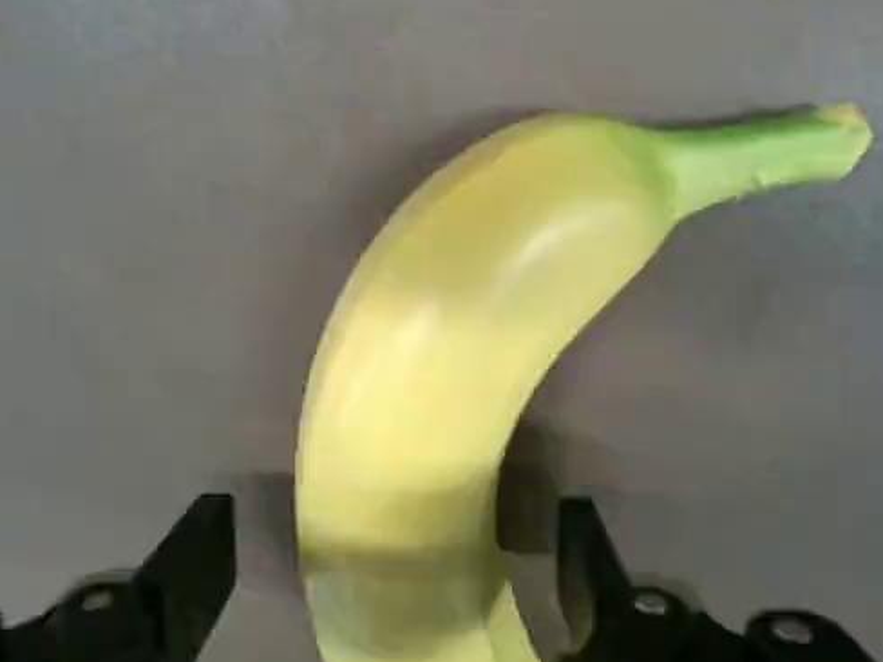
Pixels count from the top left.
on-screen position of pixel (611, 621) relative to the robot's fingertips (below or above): below
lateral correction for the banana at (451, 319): right
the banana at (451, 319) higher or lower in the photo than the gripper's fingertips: higher
